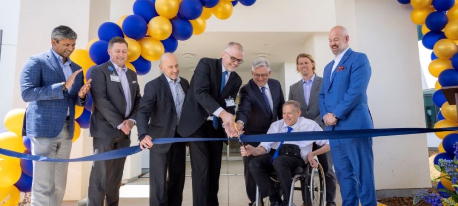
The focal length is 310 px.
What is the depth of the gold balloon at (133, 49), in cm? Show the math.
Edge pixels: (127, 37), (130, 62)
True span ≈ 24.0 cm
Span in pixels = √((130 - 127)² + (62 - 37)²) = 25 px
Distance from the camera = focal length × true span / span in pixels = 310 × 24.0 / 25 = 297.6 cm
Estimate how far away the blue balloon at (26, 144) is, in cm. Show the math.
Edge pixels: (26, 136), (27, 150)
True span ≈ 11.2 cm
Span in pixels = √((27 - 26)² + (150 - 136)²) = 14 px
Distance from the camera = focal length × true span / span in pixels = 310 × 11.2 / 14 = 248.0 cm
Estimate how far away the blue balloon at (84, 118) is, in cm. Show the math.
Edge pixels: (84, 109), (84, 128)
True span ≈ 17.5 cm
Span in pixels = 128 - 109 = 19 px
Distance from the camera = focal length × true span / span in pixels = 310 × 17.5 / 19 = 285.5 cm
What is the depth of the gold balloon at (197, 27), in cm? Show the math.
Edge pixels: (199, 17), (199, 34)
True span ≈ 19.7 cm
Span in pixels = 34 - 17 = 17 px
Distance from the camera = focal length × true span / span in pixels = 310 × 19.7 / 17 = 359.2 cm
